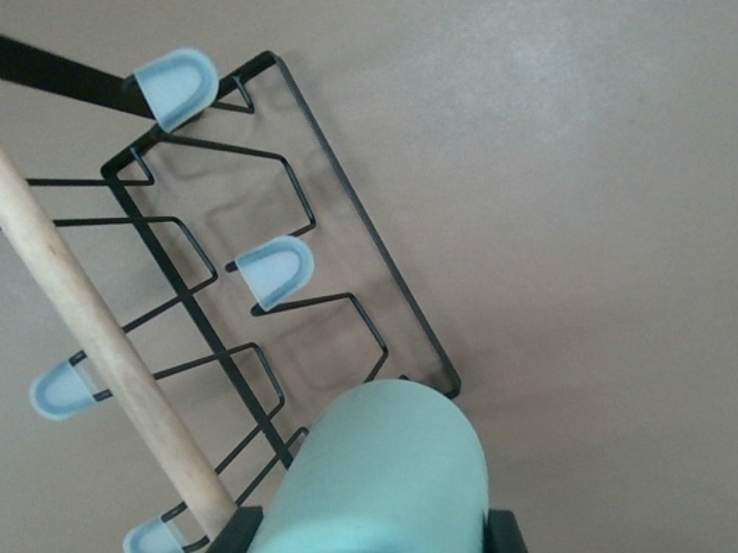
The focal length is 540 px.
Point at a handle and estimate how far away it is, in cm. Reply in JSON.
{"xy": [97, 330], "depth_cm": 17.7}
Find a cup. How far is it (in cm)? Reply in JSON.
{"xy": [369, 536], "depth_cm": 11.0}
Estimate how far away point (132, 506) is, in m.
0.401
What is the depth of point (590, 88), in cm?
29.3
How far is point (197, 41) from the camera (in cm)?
31.2
